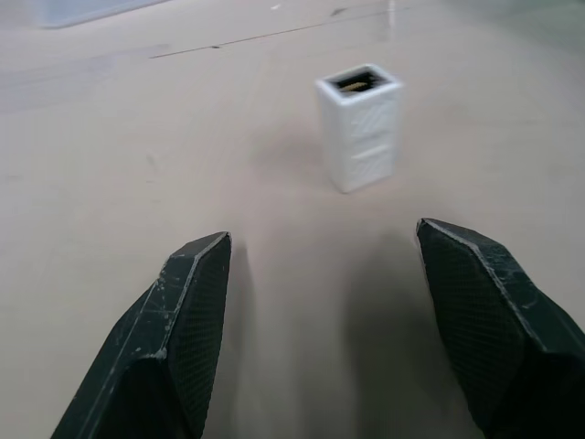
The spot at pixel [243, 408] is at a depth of 8.5 cm.
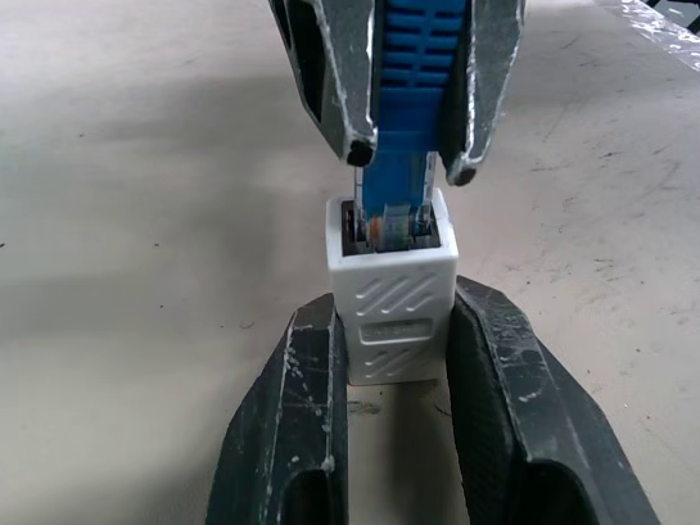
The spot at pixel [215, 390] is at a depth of 9.5 cm.
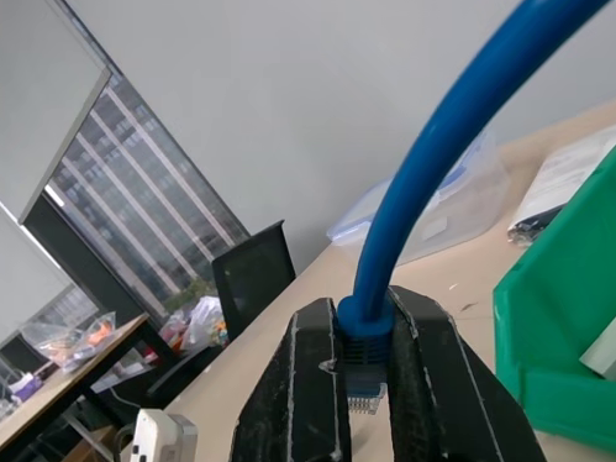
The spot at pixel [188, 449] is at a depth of 26.0 cm.
